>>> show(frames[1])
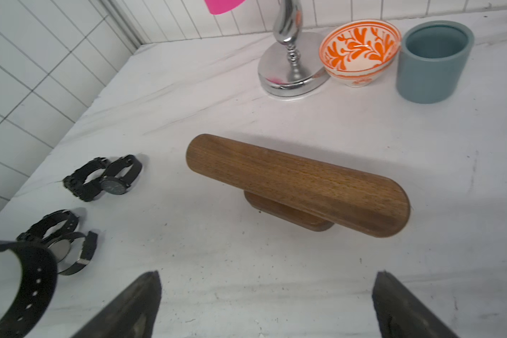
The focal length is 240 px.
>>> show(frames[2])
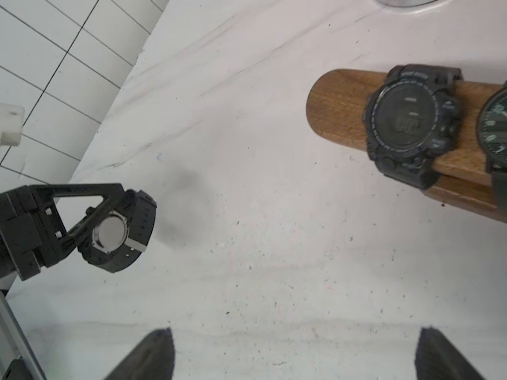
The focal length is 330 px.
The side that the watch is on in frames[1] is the left.
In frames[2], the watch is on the right.
